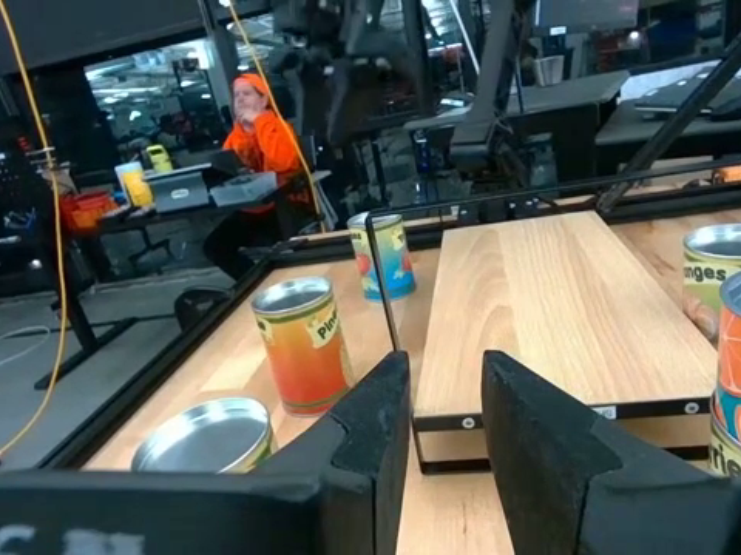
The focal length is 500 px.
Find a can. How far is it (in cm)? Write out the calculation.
Position in the image: (294, 307)
Edge pixels: (267, 357), (342, 336)
Size in pixels = √((342 − 267)² + (357 − 336)²) = 78 px
Physical size ≈ 6.2 cm
Distance = focal length × physical size / size in pixels = 500 × 6.2 / 78 = 39.7 cm
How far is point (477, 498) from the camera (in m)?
0.31
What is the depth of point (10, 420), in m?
2.41
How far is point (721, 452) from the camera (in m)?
0.19
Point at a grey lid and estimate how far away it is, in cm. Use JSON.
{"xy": [209, 440], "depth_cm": 26.0}
